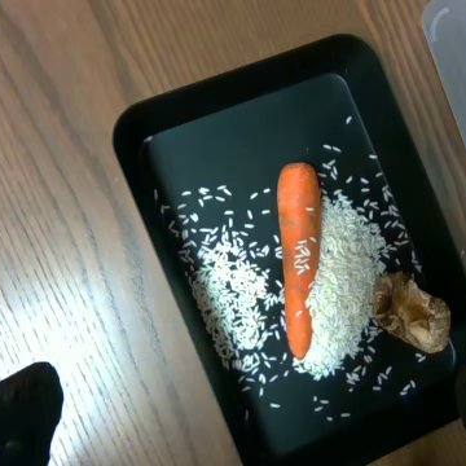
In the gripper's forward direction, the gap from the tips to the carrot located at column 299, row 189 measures 7.9 in.
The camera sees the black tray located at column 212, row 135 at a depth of 12.0 in.
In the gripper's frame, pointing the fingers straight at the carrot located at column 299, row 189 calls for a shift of 1.0 in to the right and 1.1 in down.
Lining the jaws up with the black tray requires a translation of 1.4 in to the left and 0.1 in up.
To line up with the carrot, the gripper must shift right.
